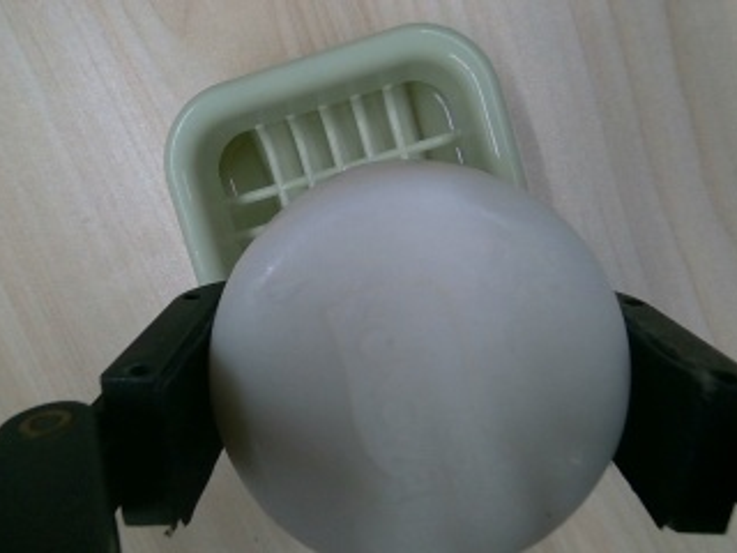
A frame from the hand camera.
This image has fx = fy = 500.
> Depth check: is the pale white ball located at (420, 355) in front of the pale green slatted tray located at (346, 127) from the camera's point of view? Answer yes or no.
Yes
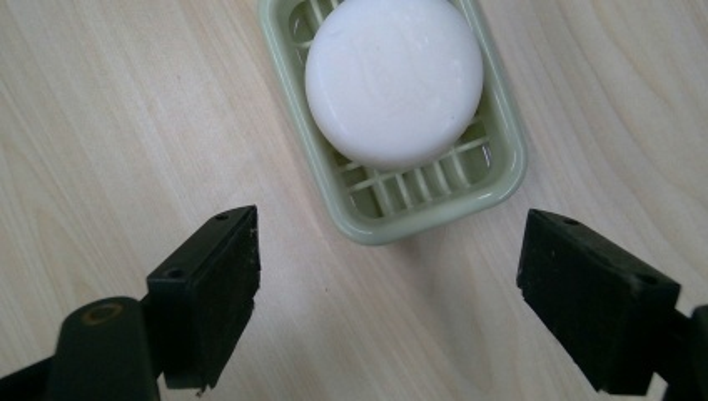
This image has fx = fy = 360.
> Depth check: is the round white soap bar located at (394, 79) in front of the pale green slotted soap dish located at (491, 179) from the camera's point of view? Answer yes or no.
Yes
